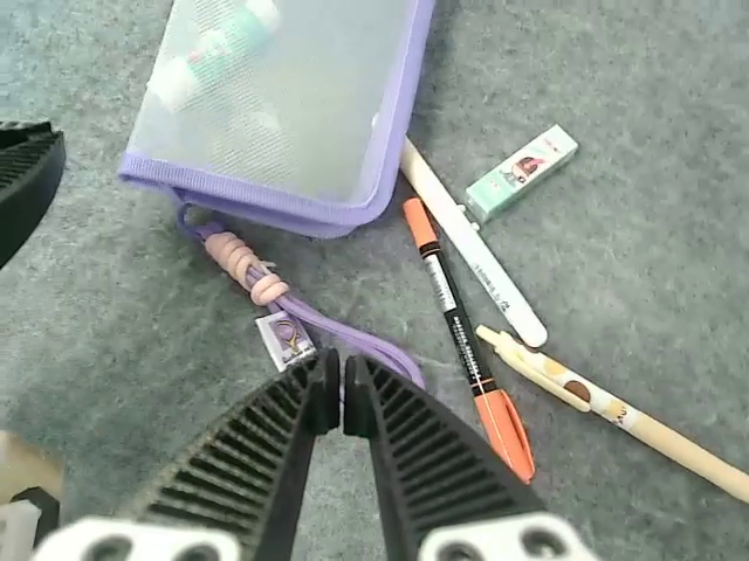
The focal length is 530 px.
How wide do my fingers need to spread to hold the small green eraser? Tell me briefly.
About 0.7 inches across.

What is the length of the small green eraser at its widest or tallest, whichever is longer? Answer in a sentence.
My estimate is 2.6 inches.

